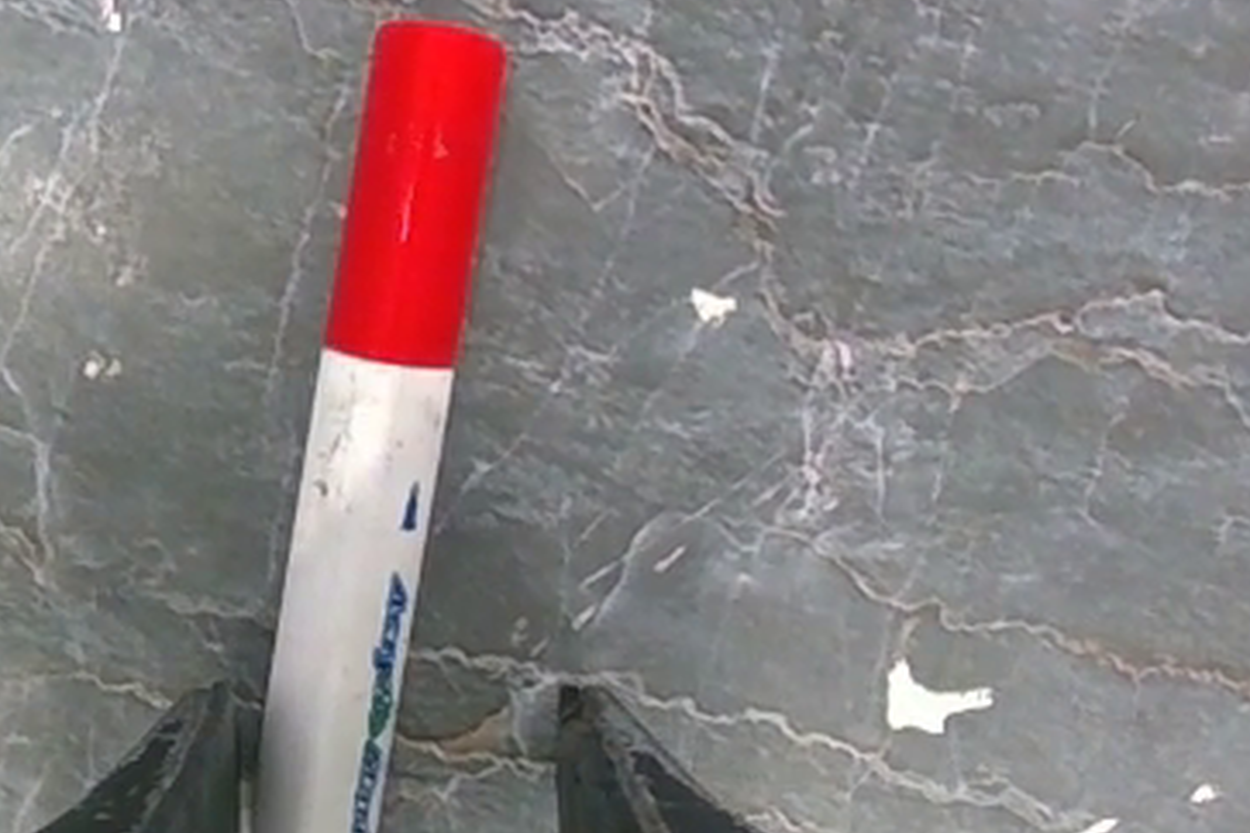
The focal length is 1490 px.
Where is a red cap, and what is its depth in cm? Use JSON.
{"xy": [439, 63], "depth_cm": 13.2}
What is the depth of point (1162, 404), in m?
0.146
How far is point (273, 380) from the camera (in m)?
0.147
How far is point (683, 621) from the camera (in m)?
0.151
